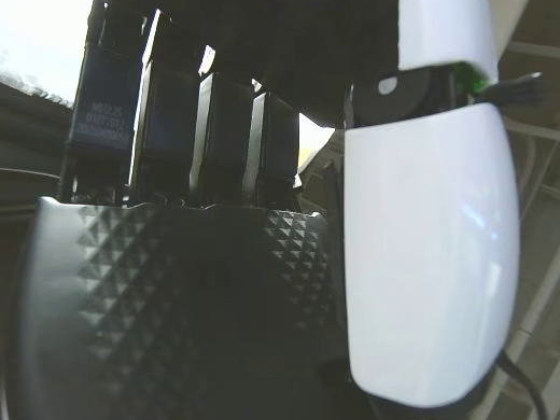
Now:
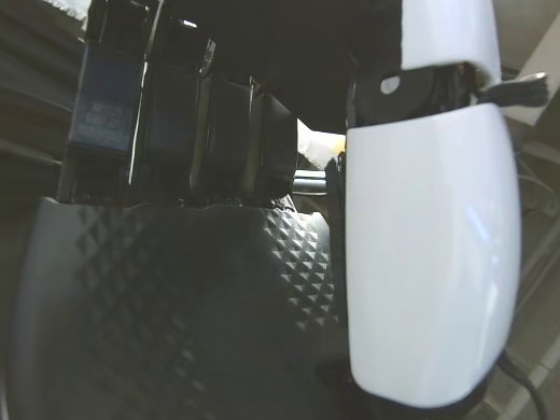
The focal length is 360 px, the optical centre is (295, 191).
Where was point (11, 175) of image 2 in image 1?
out of view
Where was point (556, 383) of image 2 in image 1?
[538, 344]
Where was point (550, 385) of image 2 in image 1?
[533, 345]
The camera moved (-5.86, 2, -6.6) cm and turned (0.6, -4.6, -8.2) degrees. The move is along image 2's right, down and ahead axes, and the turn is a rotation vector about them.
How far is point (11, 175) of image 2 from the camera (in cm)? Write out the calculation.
Same point in image 1: out of view, so can't triangulate
Estimated depth ~ 51.3 cm
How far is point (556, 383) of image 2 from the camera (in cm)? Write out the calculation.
Same point in image 1: (538, 344)
Lens distortion: too large to triangulate
Estimated depth ~ 206.7 cm
